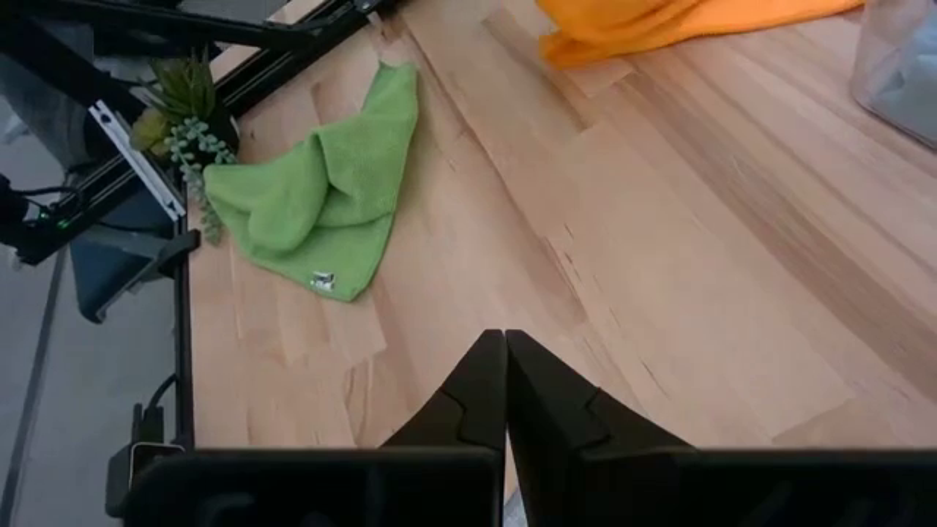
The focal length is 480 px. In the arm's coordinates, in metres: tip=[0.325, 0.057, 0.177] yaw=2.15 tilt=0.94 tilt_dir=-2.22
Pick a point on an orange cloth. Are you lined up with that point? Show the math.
Orange cloth: pixel (609, 28)
Going straight down, the gripper lands at: (627, 452)
Error right in the picture ≈ 0.039 m (measured parallel to the ground, though from here the point appears left of the landing spot)
Error up in the picture ≈ 0.310 m
Picture right, in the arm's axes = (cos(yaw), sin(yaw)) = (cos(2.15), sin(2.15)) = (-0.547, 0.837)
Picture up, in the arm's axes = (-sin(yaw), cos(yaw)) = (-0.837, -0.547)
Move = error right * picture right + error up * picture up = 0.039 * (-0.547, 0.837) + 0.310 * (-0.837, -0.547) = (-0.281, -0.137) m
Target = tip + move = (0.325, 0.057) + (-0.281, -0.137) = (0.044, -0.080) m
Length of the move = sqrt((-0.281)^2 + (-0.137)^2) = 0.313 m
Lined up (within 0.02 m)? 0.313 >= 0.02, so no
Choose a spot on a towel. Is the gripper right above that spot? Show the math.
Towel: pixel (303, 205)
Going straight down, the gripper lands at: (627, 452)
Error right in the picture ≈ -0.238 m
Error up in the picture ≈ 0.212 m
Picture right, in the arm's axes = (cos(yaw), sin(yaw)) = (cos(2.15), sin(2.15)) = (-0.547, 0.837)
Picture up, in the arm's axes = (-sin(yaw), cos(yaw)) = (-0.837, -0.547)
Move = error right * picture right + error up * picture up = -0.238 * (-0.547, 0.837) + 0.212 * (-0.837, -0.547) = (-0.047, -0.315) m
Target = tip + move = (0.325, 0.057) + (-0.047, -0.315) = (0.278, -0.258) m
Length of the move = sqrt((-0.047)^2 + (-0.315)^2) = 0.318 m
Lined up (within 0.02 m)? 0.318 >= 0.02, so no
